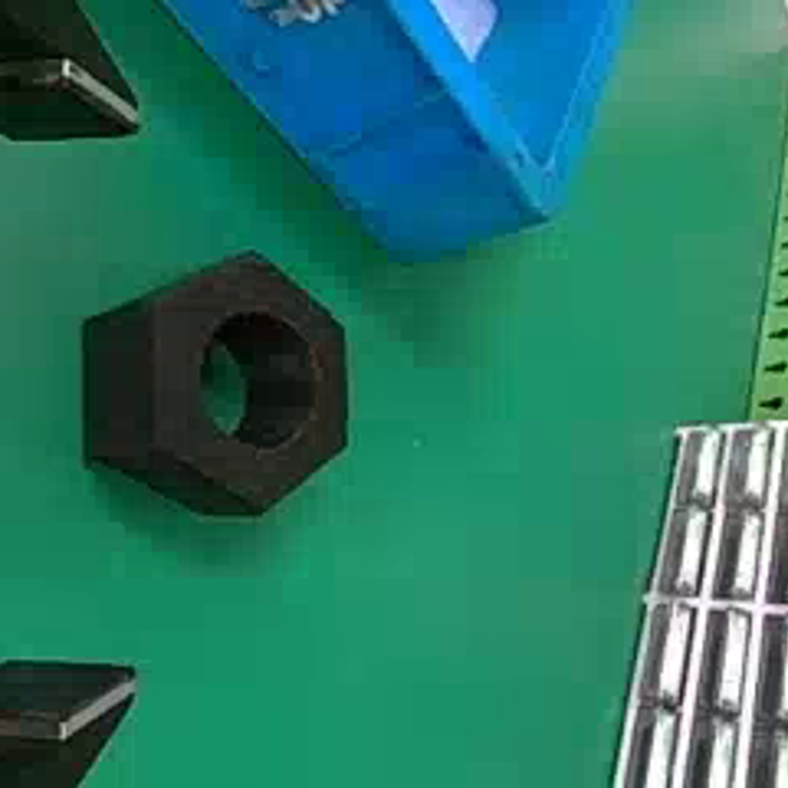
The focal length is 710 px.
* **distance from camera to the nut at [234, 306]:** 25.1 cm
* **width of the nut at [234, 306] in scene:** 9.3 cm
